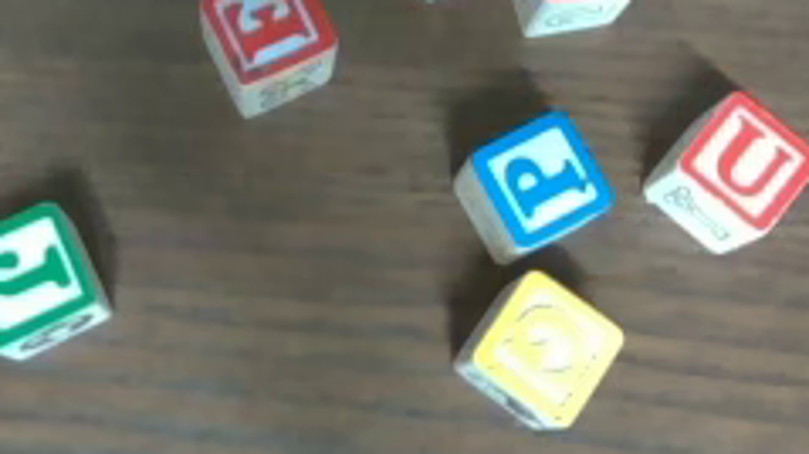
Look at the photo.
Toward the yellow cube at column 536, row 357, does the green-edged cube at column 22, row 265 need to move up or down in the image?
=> Down.
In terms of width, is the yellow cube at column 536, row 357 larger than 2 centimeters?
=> Yes.
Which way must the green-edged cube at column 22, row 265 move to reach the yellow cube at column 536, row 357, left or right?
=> Right.
